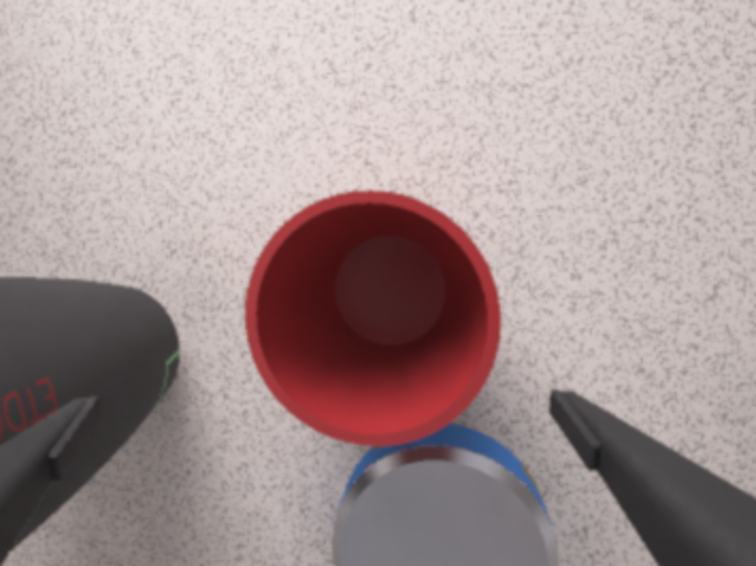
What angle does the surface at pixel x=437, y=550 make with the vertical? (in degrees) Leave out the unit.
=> 90
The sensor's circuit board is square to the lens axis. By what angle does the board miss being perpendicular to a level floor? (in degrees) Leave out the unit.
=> 81
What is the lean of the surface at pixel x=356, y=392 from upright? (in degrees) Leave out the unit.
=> 9
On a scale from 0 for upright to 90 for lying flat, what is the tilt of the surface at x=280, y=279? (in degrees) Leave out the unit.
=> 5
